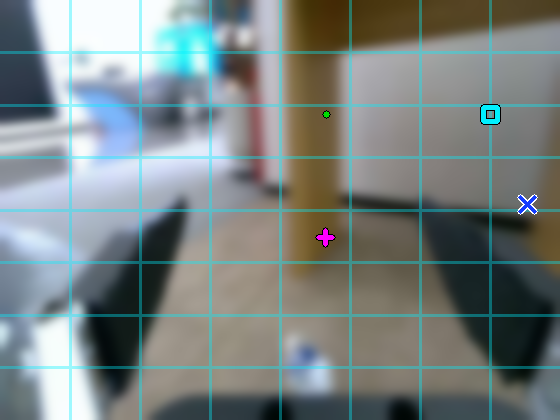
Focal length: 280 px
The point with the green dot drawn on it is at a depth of 1038 mm.
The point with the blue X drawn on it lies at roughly 1153 mm from the camera.
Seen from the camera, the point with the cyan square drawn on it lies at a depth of 1169 mm.
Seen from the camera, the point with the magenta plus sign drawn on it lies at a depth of 1159 mm.
